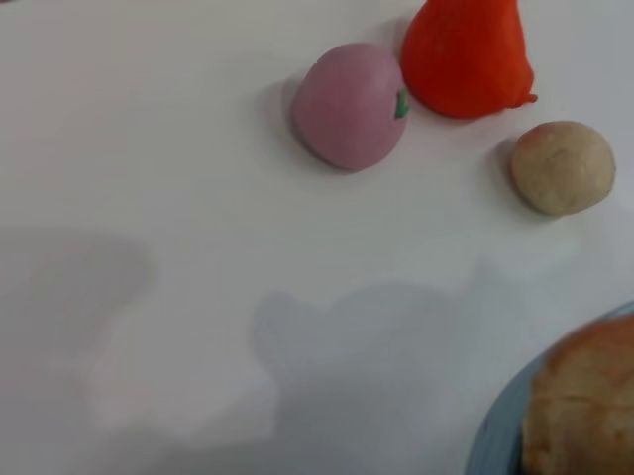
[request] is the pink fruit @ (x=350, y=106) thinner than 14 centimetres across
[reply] yes
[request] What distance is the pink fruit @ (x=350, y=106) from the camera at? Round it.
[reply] about 12 inches
